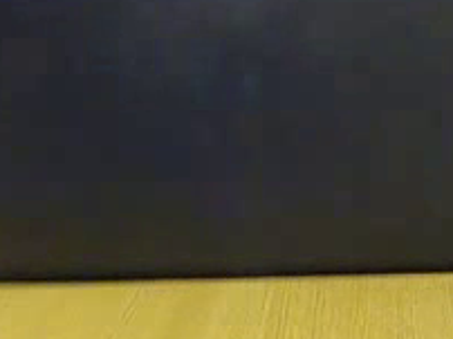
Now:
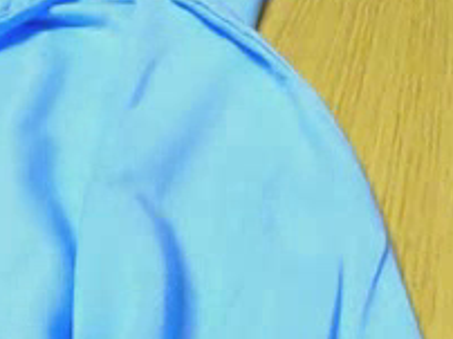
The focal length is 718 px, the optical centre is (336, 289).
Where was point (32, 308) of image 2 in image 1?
out of view
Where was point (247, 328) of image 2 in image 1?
out of view
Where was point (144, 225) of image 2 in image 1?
out of view
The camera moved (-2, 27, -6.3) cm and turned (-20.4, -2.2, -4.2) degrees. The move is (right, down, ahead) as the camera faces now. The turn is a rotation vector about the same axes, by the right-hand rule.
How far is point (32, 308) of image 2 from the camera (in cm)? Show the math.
Same point in image 1: out of view, so can't triangulate
Estimated depth ≈ 18.7 cm
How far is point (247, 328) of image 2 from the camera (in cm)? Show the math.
Same point in image 1: out of view, so can't triangulate
Estimated depth ≈ 18.9 cm
